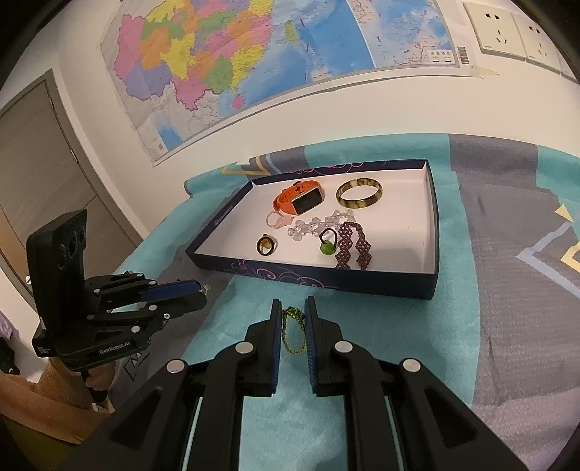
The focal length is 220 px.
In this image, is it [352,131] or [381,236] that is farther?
[352,131]

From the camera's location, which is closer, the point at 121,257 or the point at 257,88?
the point at 257,88

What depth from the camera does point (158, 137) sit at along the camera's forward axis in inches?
21.90

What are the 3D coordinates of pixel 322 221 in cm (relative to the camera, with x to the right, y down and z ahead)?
(3.7, -3.5, 26.5)

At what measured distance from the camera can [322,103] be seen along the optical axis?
12.37 inches

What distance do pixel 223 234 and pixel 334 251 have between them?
179 millimetres

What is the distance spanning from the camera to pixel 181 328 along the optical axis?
226 mm

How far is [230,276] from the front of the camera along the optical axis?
0.262m

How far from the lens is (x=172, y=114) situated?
0.463 m

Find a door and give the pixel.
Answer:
[33, 163]

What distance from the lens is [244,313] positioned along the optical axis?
0.692 feet

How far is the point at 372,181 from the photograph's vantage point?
0.276m

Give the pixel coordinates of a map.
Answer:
[236,54]

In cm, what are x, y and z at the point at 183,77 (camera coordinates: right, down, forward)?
(-25.5, -41.0, 36.0)

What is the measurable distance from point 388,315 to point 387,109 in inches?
11.98

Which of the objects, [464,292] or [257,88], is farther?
[257,88]

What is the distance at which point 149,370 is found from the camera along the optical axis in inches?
7.53

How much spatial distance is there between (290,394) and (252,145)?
1.525ft

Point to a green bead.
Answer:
(293, 332)
